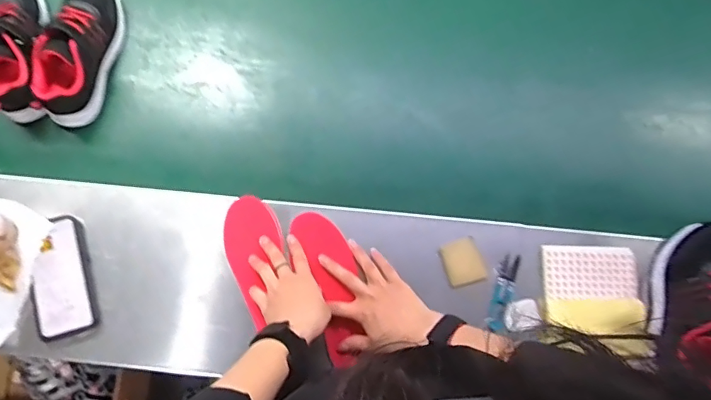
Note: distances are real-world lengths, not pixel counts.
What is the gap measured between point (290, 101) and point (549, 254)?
0.425m

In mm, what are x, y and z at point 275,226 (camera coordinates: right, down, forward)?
(-112, 37, 683)

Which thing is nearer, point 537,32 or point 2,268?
point 2,268

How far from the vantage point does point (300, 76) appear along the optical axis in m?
0.756

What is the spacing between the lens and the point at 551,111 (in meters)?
0.815

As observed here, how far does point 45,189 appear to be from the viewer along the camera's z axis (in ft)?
2.144

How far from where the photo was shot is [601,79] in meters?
0.828

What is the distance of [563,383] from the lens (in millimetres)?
308

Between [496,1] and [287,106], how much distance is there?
1.202 feet

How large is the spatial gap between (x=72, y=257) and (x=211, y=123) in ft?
0.892

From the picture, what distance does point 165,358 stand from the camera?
25.87 inches

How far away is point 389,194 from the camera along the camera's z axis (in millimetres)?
738

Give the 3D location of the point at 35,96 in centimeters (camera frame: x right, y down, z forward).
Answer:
(-43.7, -14.1, 63.7)

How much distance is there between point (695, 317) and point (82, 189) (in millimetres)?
805

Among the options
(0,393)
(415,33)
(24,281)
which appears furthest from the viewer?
(0,393)

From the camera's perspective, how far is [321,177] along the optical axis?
0.732 metres

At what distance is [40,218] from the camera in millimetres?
647

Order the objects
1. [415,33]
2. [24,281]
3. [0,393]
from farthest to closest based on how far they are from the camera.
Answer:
[0,393]
[415,33]
[24,281]

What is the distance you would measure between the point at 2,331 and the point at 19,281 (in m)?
0.067

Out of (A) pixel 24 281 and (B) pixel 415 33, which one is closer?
(A) pixel 24 281

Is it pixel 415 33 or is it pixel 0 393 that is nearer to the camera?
pixel 415 33

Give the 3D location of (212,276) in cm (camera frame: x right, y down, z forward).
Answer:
(-20.6, 11.0, 69.5)

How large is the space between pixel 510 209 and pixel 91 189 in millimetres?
604
